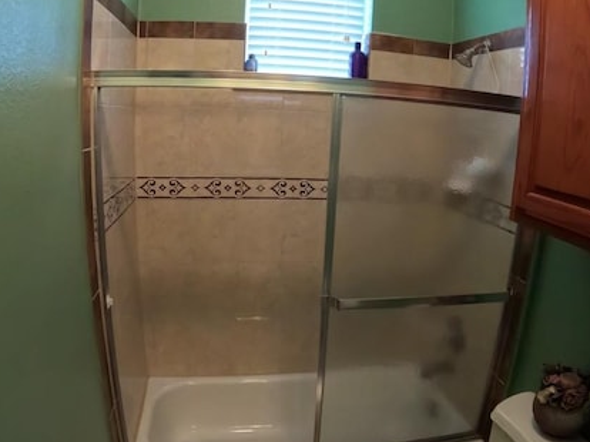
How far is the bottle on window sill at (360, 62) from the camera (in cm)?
216.8
